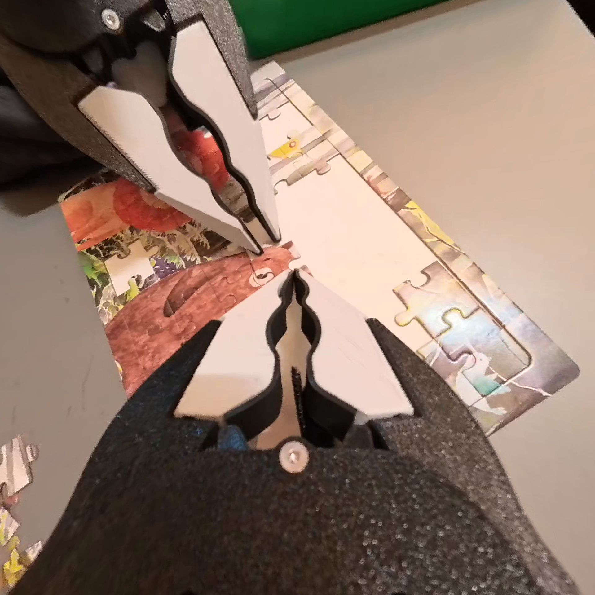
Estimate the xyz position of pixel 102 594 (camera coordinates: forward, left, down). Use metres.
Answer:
(0.036, 0.028, 0.043)

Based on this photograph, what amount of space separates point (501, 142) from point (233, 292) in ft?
0.646

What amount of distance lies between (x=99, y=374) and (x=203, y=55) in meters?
0.188

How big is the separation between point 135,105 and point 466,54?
22.8 centimetres

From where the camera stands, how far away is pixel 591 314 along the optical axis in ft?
0.413

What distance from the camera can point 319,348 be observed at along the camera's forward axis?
8.3 centimetres

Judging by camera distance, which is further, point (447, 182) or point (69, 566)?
point (447, 182)

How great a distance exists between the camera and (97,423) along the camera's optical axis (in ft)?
0.505

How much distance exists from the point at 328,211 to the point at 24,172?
269 millimetres

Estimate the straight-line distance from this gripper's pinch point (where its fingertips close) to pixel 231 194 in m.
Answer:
0.083

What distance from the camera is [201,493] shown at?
0.152 ft

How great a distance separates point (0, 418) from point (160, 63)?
0.239 meters

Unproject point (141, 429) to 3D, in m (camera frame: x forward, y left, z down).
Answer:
(0.060, 0.037, 0.032)

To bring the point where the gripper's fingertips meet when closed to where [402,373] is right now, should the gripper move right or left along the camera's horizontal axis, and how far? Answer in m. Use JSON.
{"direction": "right", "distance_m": 0.032}

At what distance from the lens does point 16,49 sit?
3.67 inches

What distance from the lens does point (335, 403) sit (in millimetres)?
67

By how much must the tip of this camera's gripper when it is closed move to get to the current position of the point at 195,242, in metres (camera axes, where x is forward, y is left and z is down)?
(0.026, 0.072, -0.024)

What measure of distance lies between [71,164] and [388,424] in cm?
31.3

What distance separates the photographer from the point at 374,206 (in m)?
0.162

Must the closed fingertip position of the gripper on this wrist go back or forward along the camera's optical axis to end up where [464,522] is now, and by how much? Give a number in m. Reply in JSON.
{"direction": "back", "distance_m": 0.109}

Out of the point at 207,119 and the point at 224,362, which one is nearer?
the point at 224,362

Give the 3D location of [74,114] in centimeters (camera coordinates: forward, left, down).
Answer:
(10.5, 9.3, -7.7)

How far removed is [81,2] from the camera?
0.092 meters

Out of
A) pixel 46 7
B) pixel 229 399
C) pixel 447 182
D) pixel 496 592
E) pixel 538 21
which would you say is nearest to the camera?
pixel 496 592

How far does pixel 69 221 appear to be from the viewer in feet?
0.668

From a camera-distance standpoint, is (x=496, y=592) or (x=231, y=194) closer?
(x=496, y=592)

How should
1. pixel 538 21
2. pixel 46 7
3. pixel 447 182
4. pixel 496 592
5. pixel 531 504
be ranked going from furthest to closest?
pixel 538 21 → pixel 447 182 → pixel 531 504 → pixel 46 7 → pixel 496 592
